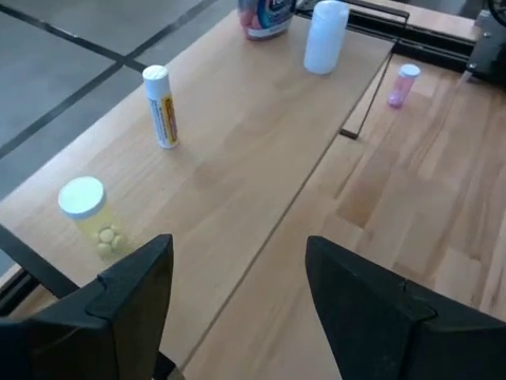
In a y-up frame laid over the photo, is the y component of the offset vector from the yellow-labelled vial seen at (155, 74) toward the white cap seen at (82, 193) negative or positive? Answer: negative
If a tape measure were stretched from the white cap seen at (82, 193) to the white bottle seen at (329, 19), which way would it unroll in the image, right or left? Answer: right
Moving a pointer leftward across the image, is the white bottle seen at (329, 19) reached after the white cap seen at (82, 193)? Answer: no
If the camera panned right, would the yellow-labelled vial's distance from the centre of the view grow? Answer: yes
A graduated filter darkens the photo progressively toward its bottom edge. Which of the white bottle seen at (329, 19) or the white cap seen at (82, 193) gets darkened more? Answer: the white cap
Which vertical line of a 3x3 composition grid lies closer to the yellow-labelled vial: right or left? Answer: left
